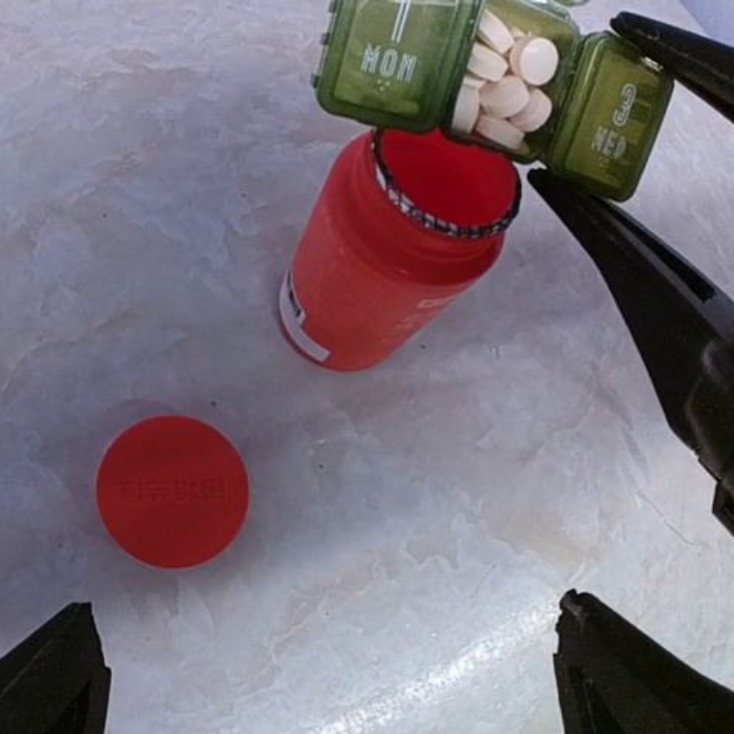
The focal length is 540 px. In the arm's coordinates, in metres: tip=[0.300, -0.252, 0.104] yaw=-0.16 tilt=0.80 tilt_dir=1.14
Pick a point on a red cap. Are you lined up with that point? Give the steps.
Red cap: pixel (173, 485)
Going straight down, the gripper lands at: (257, 587)
Gap right in the picture ≈ -0.030 m
Gap up in the picture ≈ 0.036 m
Picture right, in the arm's axes = (cos(yaw), sin(yaw)) = (cos(-0.16), sin(-0.16)) = (0.987, -0.159)
Picture up, in the arm's axes = (-sin(yaw), cos(yaw)) = (0.159, 0.987)
Move = gap right × picture right + gap up × picture up = -0.030 × (0.987, -0.159) + 0.036 × (0.159, 0.987) = (-0.024, 0.040) m
New position = tip + move = (0.300, -0.252) + (-0.024, 0.040) = (0.276, -0.212) m
Distance to move = √((-0.024)² + 0.040²) = 0.047 m
Lined up (within 0.02 m)? 0.047 ≥ 0.02, so no
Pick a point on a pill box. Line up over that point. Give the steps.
Pill box: pixel (401, 60)
Going straight down, the gripper lands at: (257, 587)
Gap right in the picture ≈ 0.011 m
Gap up in the picture ≈ 0.114 m
Picture right, in the arm's axes = (cos(yaw), sin(yaw)) = (cos(-0.16), sin(-0.16)) = (0.987, -0.159)
Picture up, in the arm's axes = (-sin(yaw), cos(yaw)) = (0.159, 0.987)
Move = gap right × picture right + gap up × picture up = 0.011 × (0.987, -0.159) + 0.114 × (0.159, 0.987) = (0.029, 0.111) m
New position = tip + move = (0.300, -0.252) + (0.029, 0.111) = (0.329, -0.141) m
Distance to move = √(0.029² + 0.111²) = 0.115 m
Lined up before moving (within 0.02 m)? 0.115 ≥ 0.02, so no
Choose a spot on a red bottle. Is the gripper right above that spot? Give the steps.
Red bottle: pixel (415, 213)
Going straight down, the gripper lands at: (257, 587)
Gap right in the picture ≈ 0.021 m
Gap up in the picture ≈ 0.089 m
Picture right, in the arm's axes = (cos(yaw), sin(yaw)) = (cos(-0.16), sin(-0.16)) = (0.987, -0.159)
Picture up, in the arm's axes = (-sin(yaw), cos(yaw)) = (0.159, 0.987)
Move = gap right × picture right + gap up × picture up = 0.021 × (0.987, -0.159) + 0.089 × (0.159, 0.987) = (0.035, 0.085) m
New position = tip + move = (0.300, -0.252) + (0.035, 0.085) = (0.335, -0.167) m
Distance to move = √(0.035² + 0.085²) = 0.092 m
Lined up (within 0.02 m)? 0.092 ≥ 0.02, so no
